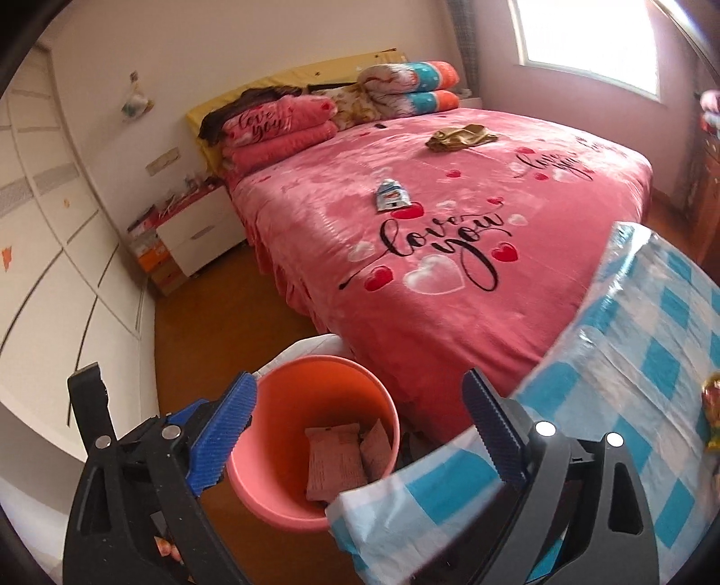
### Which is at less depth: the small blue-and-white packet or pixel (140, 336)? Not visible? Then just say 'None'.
The small blue-and-white packet

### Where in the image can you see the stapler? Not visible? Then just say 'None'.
None

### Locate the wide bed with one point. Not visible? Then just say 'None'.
(450, 234)

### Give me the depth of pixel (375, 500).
17.7 cm

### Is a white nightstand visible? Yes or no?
Yes

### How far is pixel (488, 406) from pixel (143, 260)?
192.3 cm

